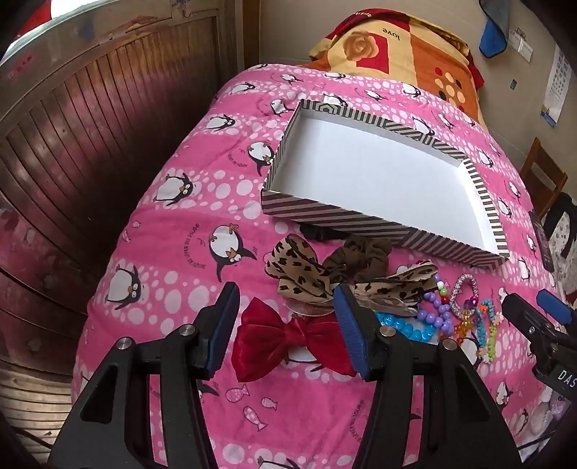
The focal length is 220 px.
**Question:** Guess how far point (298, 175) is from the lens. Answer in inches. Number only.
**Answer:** 10.2

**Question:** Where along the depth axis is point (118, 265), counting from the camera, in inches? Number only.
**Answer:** 7.6

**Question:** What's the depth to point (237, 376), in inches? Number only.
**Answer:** 5.2

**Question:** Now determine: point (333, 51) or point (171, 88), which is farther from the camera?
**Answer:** point (333, 51)

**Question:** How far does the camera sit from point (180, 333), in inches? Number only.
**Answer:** 2.9

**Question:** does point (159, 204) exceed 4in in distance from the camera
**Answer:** Yes

